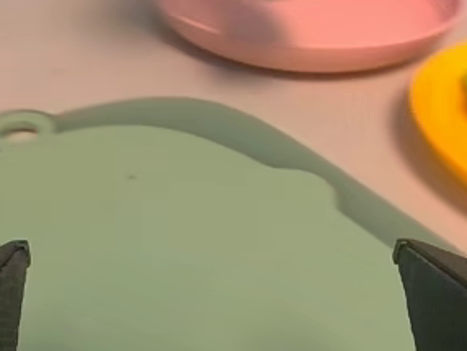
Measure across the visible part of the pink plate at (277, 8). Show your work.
Real size ≈ 18.1 cm
Edge pixels: (159, 8), (462, 8)
Apparent size = 462 - 159 = 303 px
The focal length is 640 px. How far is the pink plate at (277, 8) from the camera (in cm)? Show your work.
Distance = focal length · real size / apparent size = 640 · 18.1 / 303 = 38.2 cm
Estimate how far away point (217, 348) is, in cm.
21.5
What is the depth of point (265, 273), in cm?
24.1
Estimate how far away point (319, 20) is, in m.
0.407
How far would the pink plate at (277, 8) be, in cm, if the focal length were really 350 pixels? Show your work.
Distance = focal length · real size / apparent size = 350 · 18.1 / 303 = 20.9 cm
